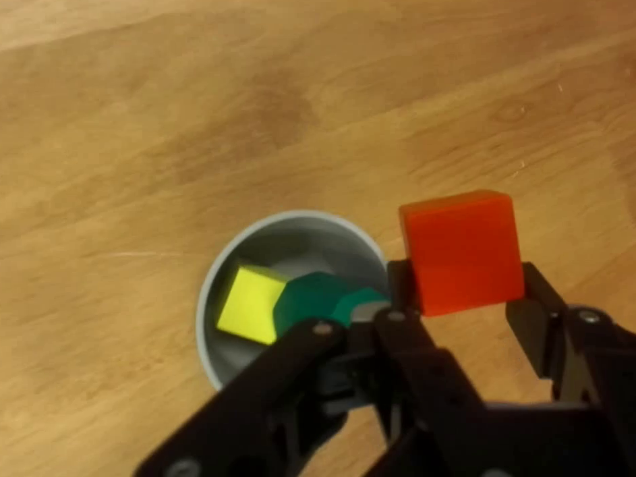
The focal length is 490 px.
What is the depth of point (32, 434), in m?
0.209
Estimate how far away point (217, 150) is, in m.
0.246
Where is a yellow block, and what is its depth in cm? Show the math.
Position in the image: (250, 303)
Edges: (243, 338), (266, 270)
Apparent size = sqrt((266 - 243)^2 + (338 - 270)^2) = 72 px
Real size: about 3.2 cm
Distance = focal length * real size / apparent size = 490 * 3.2 / 72 = 21.8 cm
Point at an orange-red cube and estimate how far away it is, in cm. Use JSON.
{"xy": [462, 252], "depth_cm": 14.9}
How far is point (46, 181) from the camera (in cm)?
21.5
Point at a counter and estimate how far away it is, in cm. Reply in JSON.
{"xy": [106, 126], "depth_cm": 22.5}
